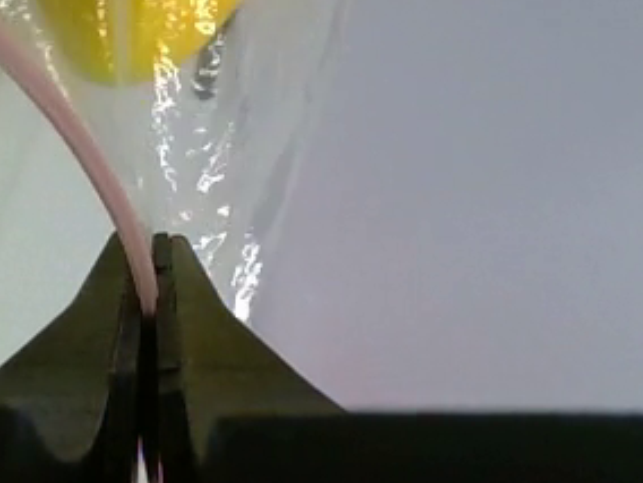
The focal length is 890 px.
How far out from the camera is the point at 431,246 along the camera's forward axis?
563 mm

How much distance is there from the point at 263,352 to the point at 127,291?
26 mm

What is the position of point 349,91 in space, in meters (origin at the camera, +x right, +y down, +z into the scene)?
(0.015, -0.083, 0.492)

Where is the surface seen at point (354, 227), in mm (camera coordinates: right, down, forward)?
(19, -9, 563)

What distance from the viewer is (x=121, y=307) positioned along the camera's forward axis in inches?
4.16

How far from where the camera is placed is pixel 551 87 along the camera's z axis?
0.470m

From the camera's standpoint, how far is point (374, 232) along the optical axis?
56.3cm

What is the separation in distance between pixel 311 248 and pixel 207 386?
0.500 meters

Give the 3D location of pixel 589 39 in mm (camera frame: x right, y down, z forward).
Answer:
(128, -99, 447)

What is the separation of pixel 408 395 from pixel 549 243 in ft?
0.595

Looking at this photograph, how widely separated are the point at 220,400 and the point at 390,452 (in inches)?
1.88

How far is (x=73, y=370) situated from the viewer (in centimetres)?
8.5

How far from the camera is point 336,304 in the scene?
24.34 inches

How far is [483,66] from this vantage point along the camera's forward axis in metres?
0.468

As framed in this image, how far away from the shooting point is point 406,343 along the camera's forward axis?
63.1 cm

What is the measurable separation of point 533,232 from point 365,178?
10.0 centimetres

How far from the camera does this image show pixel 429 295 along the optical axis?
594 millimetres
